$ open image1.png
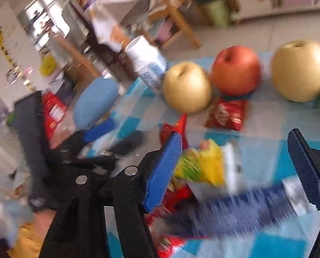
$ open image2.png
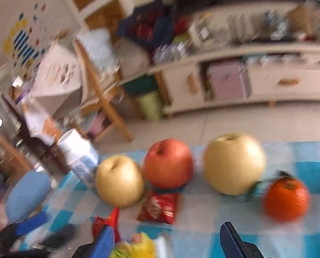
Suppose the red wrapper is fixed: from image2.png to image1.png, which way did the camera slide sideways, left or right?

left

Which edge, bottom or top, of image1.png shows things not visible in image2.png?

bottom

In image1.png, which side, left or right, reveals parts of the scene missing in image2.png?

left

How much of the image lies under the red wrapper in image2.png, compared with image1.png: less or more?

less

